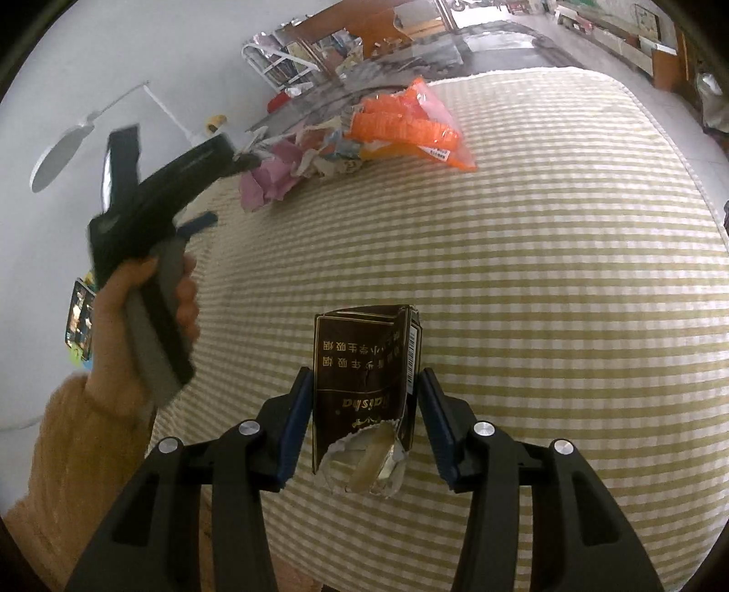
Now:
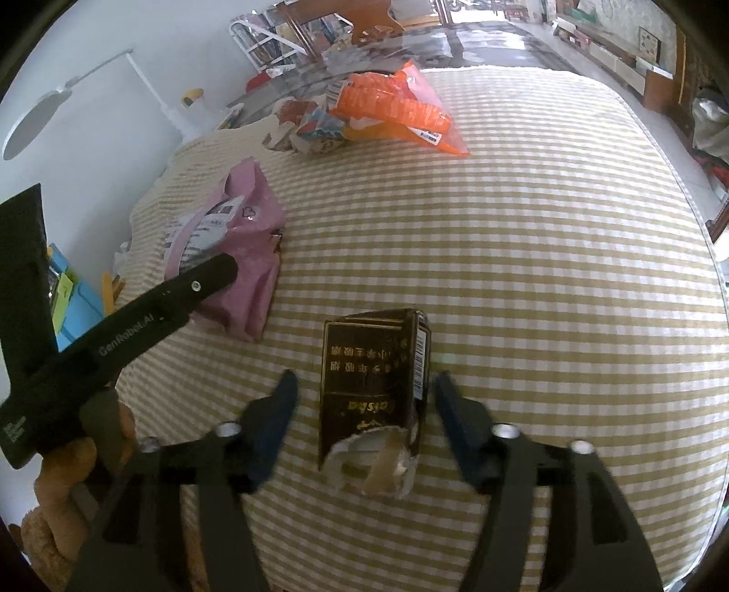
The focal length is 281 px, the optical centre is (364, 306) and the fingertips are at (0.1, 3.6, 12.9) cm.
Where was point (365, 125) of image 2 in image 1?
[378, 147]
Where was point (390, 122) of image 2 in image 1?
[400, 142]
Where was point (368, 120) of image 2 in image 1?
[380, 142]
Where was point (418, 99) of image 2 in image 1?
[427, 116]
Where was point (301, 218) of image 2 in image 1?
[325, 240]
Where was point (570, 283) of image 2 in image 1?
[583, 284]
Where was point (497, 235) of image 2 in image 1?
[513, 243]
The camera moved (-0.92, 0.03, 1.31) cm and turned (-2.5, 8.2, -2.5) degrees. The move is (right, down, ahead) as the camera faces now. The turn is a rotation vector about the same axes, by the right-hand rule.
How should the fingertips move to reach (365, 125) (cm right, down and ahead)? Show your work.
Match in image 1: (378, 147)
Lens distortion: too large to triangulate
Depth by eye ≈ 17.1 cm
Right of the camera ≈ 0.0 cm
Down from the camera ≈ -13.0 cm
From the fingertips = (right, down, depth) − fingertips = (0.0, -13.0, 17.1) − (0.1, 3.6, 12.9) = (-0.1, -16.6, 4.2) cm
Would the fingertips close on that exact spot? no
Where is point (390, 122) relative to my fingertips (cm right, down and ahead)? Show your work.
Match in image 1: (400, 142)
Lens distortion: too large to triangulate
Depth by eye ≈ 16.9 cm
Right of the camera ≈ 1.8 cm
Down from the camera ≈ -13.2 cm
From the fingertips = (right, down, depth) − fingertips = (1.8, -13.2, 16.9) − (0.1, 3.6, 12.9) = (1.7, -16.8, 4.0) cm
Would the fingertips close on that exact spot? no
